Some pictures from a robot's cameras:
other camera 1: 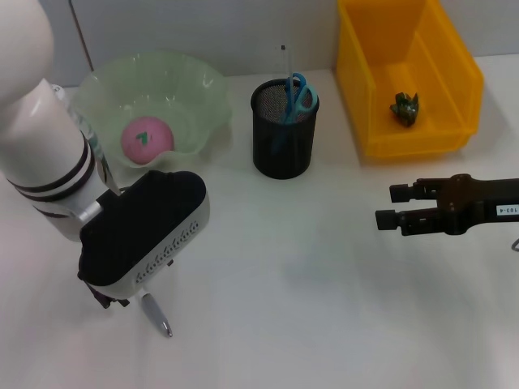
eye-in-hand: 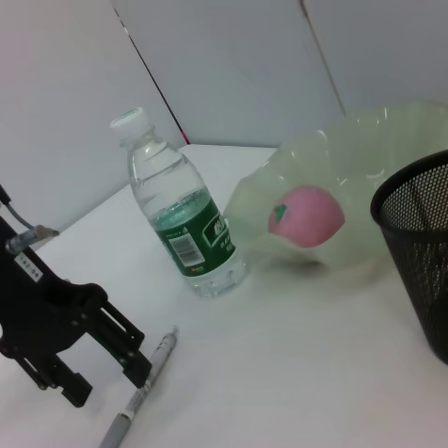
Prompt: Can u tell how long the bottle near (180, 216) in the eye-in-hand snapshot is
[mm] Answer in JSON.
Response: {"answer_mm": 179}

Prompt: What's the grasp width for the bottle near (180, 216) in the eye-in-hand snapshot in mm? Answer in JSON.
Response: {"answer_mm": 57}

